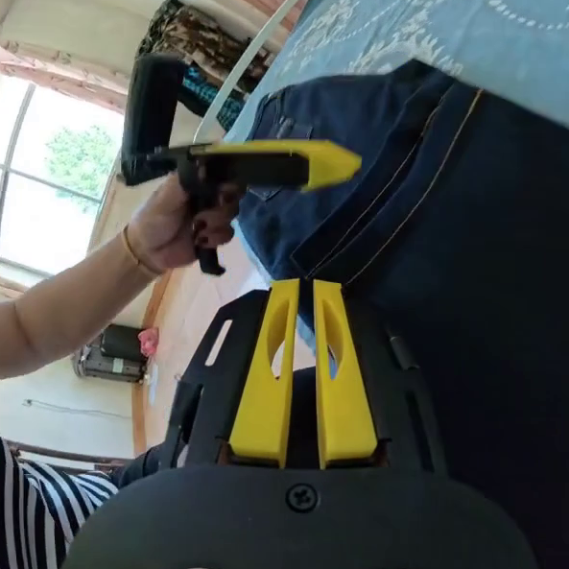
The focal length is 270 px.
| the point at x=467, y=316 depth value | 14.4 centimeters |
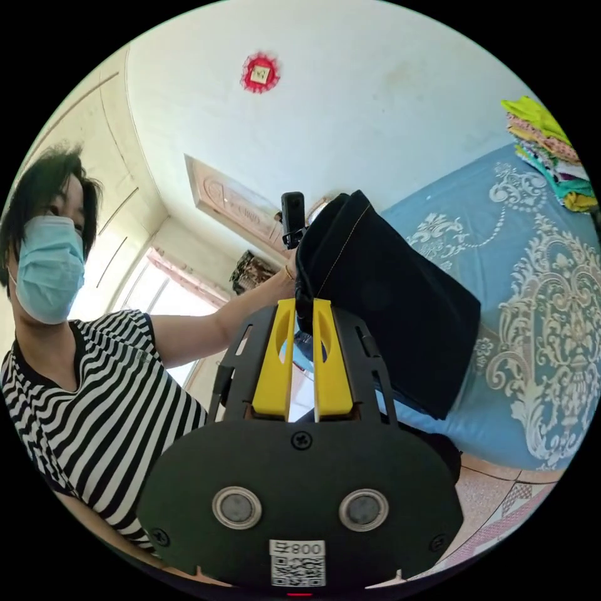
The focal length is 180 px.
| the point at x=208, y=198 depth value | 177.6 centimeters |
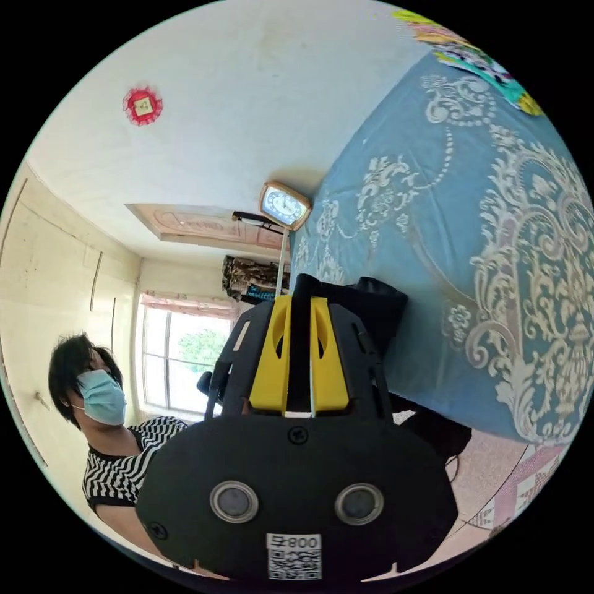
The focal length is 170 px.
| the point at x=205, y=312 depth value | 285.6 centimeters |
